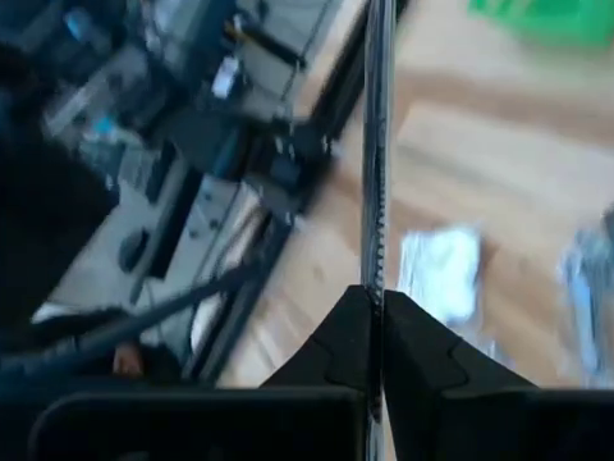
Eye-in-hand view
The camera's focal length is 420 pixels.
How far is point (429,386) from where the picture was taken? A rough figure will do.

roughly 6 cm

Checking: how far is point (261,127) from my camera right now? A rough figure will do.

roughly 52 cm

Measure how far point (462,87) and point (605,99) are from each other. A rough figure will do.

roughly 14 cm

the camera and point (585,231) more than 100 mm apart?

yes

